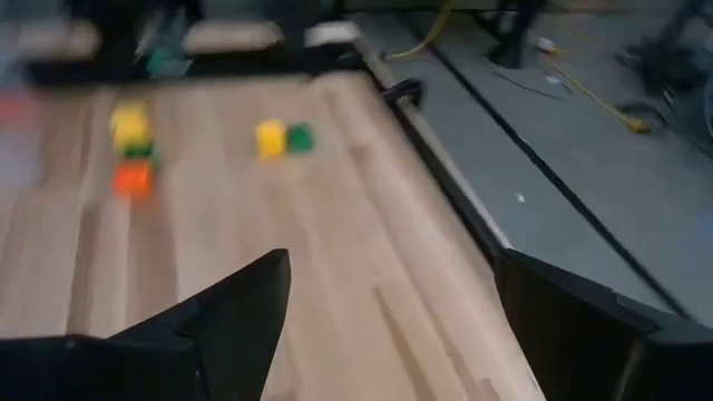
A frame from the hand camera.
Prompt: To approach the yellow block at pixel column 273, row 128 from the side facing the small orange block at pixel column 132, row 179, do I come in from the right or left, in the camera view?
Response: Left

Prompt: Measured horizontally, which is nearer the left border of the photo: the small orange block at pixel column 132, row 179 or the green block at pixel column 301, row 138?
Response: The small orange block

